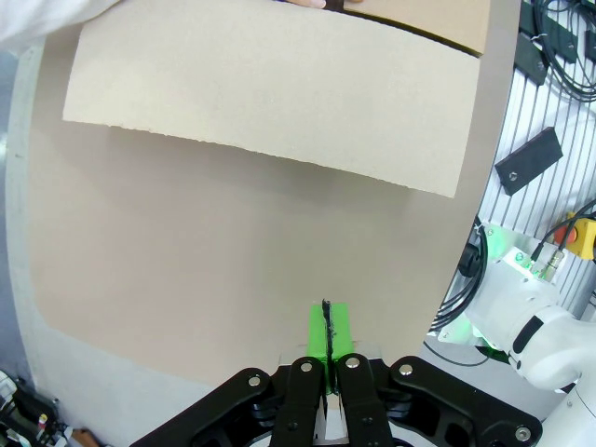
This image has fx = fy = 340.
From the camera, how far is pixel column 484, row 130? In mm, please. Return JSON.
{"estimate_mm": 340}
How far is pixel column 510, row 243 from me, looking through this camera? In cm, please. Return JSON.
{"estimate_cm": 51.5}
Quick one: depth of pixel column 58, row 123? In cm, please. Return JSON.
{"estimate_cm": 34.5}
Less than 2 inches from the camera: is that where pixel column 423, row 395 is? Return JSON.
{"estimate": false}
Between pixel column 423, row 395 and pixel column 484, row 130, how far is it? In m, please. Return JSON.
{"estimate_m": 0.350}
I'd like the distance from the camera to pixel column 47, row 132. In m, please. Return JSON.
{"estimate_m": 0.348}
